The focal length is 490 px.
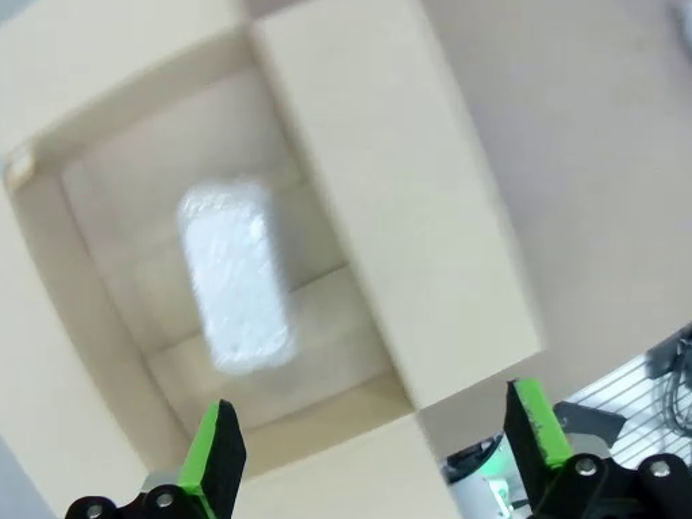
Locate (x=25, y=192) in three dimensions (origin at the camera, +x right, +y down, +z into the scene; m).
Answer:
(-0.294, -0.062, 0.379)

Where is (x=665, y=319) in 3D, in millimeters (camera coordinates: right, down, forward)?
(403, 75, 522)

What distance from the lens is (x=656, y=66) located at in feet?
1.512

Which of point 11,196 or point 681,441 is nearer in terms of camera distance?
point 11,196

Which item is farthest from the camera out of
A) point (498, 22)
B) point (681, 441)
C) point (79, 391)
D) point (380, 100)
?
point (681, 441)

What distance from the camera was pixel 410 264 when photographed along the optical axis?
1.243 feet

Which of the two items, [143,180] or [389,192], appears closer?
[389,192]

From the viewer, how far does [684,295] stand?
1.698 feet

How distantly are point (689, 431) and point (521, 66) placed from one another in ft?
2.340

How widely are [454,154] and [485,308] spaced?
12.7 centimetres

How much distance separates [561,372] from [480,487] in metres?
0.247

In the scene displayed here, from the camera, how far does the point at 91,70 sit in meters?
0.335

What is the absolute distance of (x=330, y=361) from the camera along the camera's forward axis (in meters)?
0.500

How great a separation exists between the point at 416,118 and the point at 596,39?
278 mm

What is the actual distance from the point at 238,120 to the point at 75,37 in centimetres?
17.7

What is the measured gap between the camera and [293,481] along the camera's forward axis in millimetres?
414

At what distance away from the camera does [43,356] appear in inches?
14.68

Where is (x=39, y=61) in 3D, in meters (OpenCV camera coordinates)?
(-0.257, -0.167, 0.330)

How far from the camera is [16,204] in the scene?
14.21 inches

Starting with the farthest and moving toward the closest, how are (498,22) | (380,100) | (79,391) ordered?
(498,22), (79,391), (380,100)

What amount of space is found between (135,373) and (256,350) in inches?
5.59

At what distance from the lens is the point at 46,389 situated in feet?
1.232

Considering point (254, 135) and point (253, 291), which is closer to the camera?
point (253, 291)
